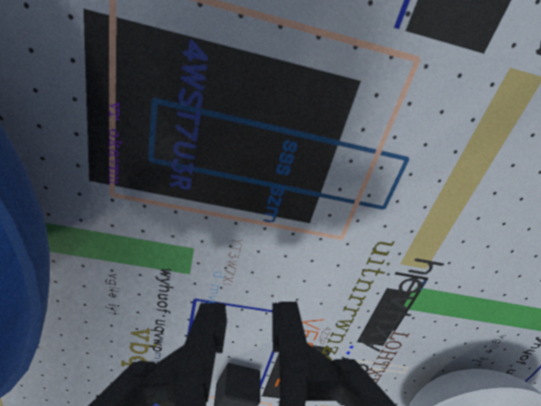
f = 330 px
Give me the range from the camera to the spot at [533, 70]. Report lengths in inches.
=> Around 4.7 inches.
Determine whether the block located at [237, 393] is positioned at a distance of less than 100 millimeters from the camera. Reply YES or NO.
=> NO
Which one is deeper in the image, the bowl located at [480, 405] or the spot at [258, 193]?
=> Looks like the bowl located at [480, 405].
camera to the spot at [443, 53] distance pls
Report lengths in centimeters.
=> It's 11.6 centimeters away.
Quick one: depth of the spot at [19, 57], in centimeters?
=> Roughly 11.3 centimeters from the viewpoint.
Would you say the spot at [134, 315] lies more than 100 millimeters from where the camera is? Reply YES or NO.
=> YES
